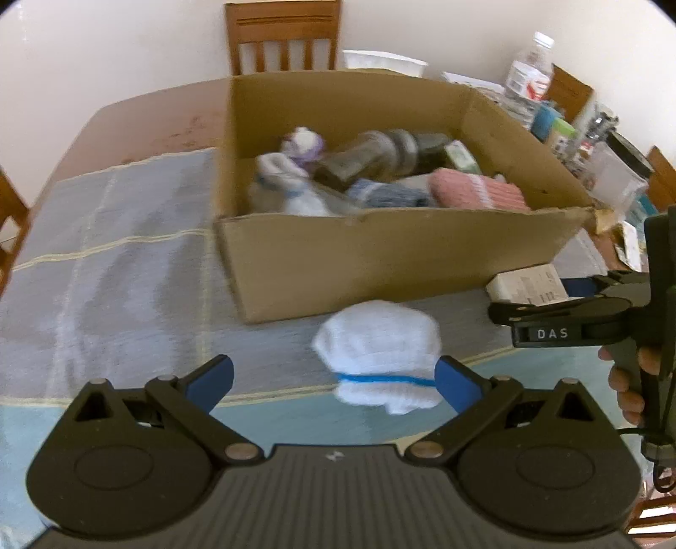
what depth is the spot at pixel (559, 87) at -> It's 0.817 m away.
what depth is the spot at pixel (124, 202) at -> It's 0.276 m away.
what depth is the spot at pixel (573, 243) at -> It's 0.318 m away.
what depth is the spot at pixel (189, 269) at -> It's 0.237 m away.
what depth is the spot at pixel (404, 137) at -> It's 0.299 m away.
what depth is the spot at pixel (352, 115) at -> It's 0.311 m away.
